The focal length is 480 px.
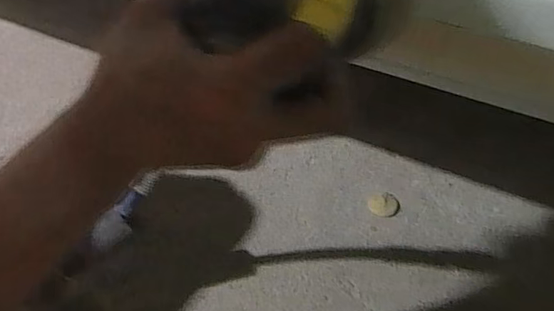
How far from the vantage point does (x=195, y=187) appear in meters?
0.598

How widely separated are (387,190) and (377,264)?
0.345 ft

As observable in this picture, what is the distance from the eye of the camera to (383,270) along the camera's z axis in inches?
21.01

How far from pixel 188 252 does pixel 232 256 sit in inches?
1.96

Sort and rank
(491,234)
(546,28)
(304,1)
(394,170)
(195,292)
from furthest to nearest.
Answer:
(394,170)
(491,234)
(195,292)
(546,28)
(304,1)

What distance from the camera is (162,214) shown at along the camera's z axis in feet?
1.869

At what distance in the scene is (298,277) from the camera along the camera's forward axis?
52.3cm

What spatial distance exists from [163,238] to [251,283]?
0.377 ft

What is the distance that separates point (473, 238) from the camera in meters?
0.563

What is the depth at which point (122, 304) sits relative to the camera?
0.495 meters

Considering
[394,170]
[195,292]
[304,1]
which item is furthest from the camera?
[394,170]

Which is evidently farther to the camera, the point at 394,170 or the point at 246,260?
the point at 394,170

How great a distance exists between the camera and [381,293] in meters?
0.516

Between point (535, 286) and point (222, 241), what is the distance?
0.335m

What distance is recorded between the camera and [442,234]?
56.9 centimetres

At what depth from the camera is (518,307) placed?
20.19 inches

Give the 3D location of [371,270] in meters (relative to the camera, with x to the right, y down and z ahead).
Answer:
(0.101, 0.124, 0.534)

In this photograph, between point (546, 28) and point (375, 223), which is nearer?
point (546, 28)

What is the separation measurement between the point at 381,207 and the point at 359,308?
0.134 meters

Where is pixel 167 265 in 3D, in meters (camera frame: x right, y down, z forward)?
(-0.121, 0.121, 0.528)

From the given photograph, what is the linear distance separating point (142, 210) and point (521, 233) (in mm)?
437

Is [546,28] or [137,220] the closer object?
[546,28]

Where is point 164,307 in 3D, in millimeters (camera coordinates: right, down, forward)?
(-116, 157, 497)
